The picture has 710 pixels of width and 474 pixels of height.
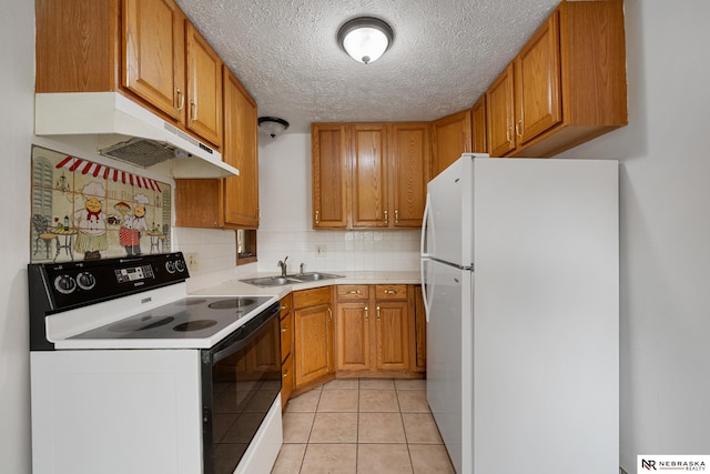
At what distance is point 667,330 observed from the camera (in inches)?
46.9

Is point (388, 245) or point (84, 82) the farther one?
point (388, 245)

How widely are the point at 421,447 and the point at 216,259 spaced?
6.14ft

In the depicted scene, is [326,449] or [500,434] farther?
[326,449]

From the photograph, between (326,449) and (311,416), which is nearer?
(326,449)

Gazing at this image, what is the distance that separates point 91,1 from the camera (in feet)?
3.34

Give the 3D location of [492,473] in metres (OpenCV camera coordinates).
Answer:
(0.62, 1.06, 1.31)

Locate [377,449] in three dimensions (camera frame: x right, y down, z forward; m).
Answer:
(0.13, 1.23, 1.69)

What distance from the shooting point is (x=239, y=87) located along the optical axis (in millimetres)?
1961

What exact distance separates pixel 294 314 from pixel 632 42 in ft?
7.91

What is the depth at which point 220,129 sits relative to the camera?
1.74 m

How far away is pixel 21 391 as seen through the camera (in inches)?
37.4

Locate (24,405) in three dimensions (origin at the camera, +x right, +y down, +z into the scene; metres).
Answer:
(-1.09, 0.56, 0.96)

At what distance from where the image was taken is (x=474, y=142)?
2430 mm

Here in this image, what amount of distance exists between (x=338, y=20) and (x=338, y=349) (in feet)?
7.42

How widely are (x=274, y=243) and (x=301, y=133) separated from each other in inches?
45.9

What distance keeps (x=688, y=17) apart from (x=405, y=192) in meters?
1.84

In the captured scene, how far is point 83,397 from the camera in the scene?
951mm

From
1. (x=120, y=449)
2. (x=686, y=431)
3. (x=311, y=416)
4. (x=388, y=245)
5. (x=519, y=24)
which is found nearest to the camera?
(x=120, y=449)

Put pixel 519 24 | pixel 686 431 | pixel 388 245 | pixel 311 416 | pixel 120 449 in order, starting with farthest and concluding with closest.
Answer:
pixel 388 245 > pixel 311 416 > pixel 519 24 > pixel 686 431 > pixel 120 449

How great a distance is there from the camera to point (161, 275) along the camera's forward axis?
150cm

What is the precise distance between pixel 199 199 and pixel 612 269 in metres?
2.24

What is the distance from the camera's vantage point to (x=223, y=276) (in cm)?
232
